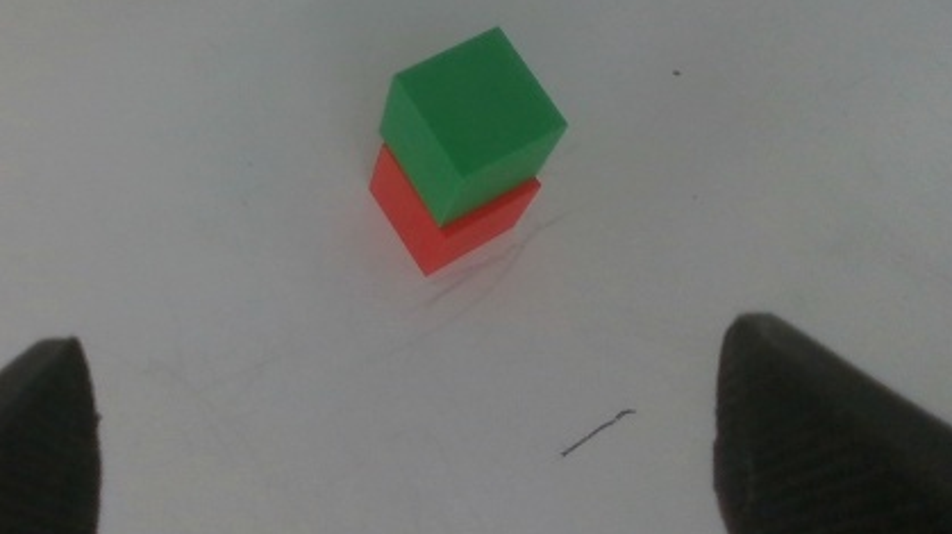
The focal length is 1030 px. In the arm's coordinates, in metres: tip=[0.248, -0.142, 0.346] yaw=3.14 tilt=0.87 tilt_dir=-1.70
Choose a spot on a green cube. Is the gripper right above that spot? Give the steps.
Green cube: pixel (476, 123)
Spot straight below the gripper: below the picture
Offset right in the picture ≈ 0.061 m
Offset up in the picture ≈ 0.157 m
Picture right, in the arm's axes = (cos(yaw), sin(yaw)) = (cos(3.14), sin(3.14)) = (-1.000, 0.002)
Picture up, in the arm's axes = (-sin(yaw), cos(yaw)) = (-0.002, -1.000)
Move = offset right × picture right + offset up × picture up = 0.061 × (-1.000, 0.002) + 0.157 × (-0.002, -1.000) = (-0.061, -0.157) m
Goal = tip + move = (0.248, -0.142) + (-0.061, -0.157) = (0.187, -0.299) m
Distance to move = √((-0.061)² + (-0.157)²) = 0.168 m
Lined up (within 0.02 m)? 0.168 ≥ 0.02, so no
